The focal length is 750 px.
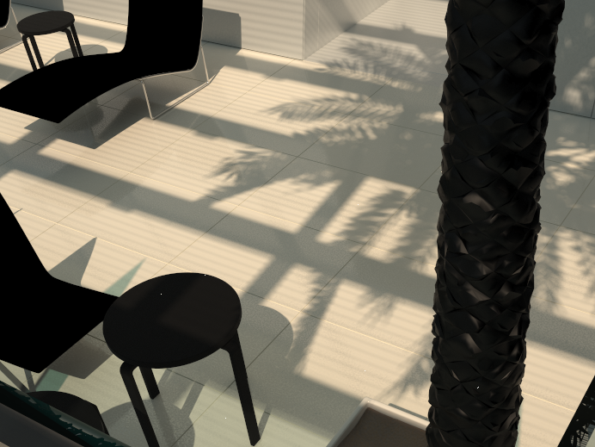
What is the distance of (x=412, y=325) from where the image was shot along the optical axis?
463 centimetres

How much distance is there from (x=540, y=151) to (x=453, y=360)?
0.65 meters

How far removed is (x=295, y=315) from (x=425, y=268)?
97 centimetres

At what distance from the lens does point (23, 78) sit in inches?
281

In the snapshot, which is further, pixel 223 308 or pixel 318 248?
pixel 318 248

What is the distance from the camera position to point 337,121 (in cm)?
697

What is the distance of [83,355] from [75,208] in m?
1.76

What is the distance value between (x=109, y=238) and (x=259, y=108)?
2.20 m

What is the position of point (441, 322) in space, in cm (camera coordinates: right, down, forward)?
(40, 27, 208)

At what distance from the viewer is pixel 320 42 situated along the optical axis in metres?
8.30

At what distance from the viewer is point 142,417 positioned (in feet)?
12.1

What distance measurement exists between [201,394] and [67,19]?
5.09 m

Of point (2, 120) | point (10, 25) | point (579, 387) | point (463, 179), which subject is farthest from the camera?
point (10, 25)

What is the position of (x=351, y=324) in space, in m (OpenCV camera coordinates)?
(0.34, 0.62, 4.69)

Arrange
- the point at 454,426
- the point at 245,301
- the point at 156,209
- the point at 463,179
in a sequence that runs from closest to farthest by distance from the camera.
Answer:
the point at 463,179
the point at 454,426
the point at 245,301
the point at 156,209

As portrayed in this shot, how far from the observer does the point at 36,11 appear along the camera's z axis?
10034 mm

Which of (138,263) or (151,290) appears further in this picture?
(138,263)

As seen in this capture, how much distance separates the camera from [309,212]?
5796mm

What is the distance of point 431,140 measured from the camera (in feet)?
21.4

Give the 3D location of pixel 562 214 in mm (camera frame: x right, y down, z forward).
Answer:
(1923, -75, 5451)

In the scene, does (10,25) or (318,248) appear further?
(10,25)

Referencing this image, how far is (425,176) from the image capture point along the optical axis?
238 inches

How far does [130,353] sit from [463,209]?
2168mm
